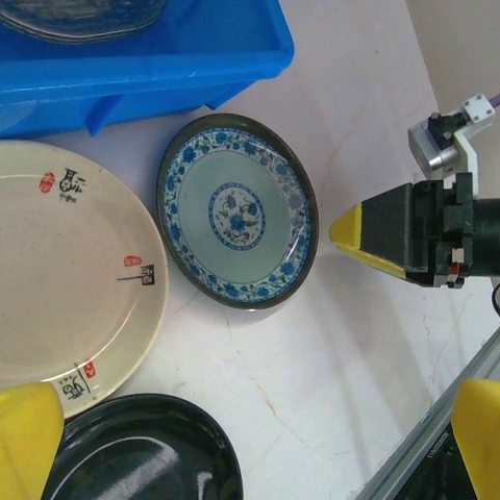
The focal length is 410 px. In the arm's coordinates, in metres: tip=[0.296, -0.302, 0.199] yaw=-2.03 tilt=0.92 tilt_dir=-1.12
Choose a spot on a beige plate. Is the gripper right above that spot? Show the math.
Beige plate: pixel (42, 270)
Spot straight below the gripper: (62, 371)
Offset right in the image ≈ -0.016 m
Offset up in the image ≈ 0.055 m
Image right, in the arm's axes = (cos(yaw), sin(yaw)) = (cos(-2.03), sin(-2.03)) = (-0.443, -0.896)
Image up, in the arm's axes = (-sin(yaw), cos(yaw)) = (0.896, -0.443)
Move = offset right · image right + offset up · image up = -0.016 · (-0.443, -0.896) + 0.055 · (0.896, -0.443) = (0.056, -0.010) m
Target = tip + move = (0.296, -0.302) + (0.056, -0.010) = (0.352, -0.312) m
Distance to move = √(0.056² + (-0.010)²) = 0.057 m
Lined up (within 0.02 m)? 0.057 ≥ 0.02, so no
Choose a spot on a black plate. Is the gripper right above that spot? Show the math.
Black plate: pixel (143, 447)
Spot straight below the gripper: (62, 371)
Offset right in the image ≈ 0.047 m
Offset up in the image ≈ -0.045 m
Image right, in the arm's axes = (cos(yaw), sin(yaw)) = (cos(-2.03), sin(-2.03)) = (-0.443, -0.896)
Image up, in the arm's axes = (-sin(yaw), cos(yaw)) = (0.896, -0.443)
Move = offset right · image right + offset up · image up = 0.047 · (-0.443, -0.896) + (-0.045) · (0.896, -0.443) = (-0.061, -0.022) m
Target = tip + move = (0.296, -0.302) + (-0.061, -0.022) = (0.235, -0.324) m
Distance to move = √((-0.061)² + (-0.022)²) = 0.065 m
Lined up (within 0.02 m)? 0.065 ≥ 0.02, so no
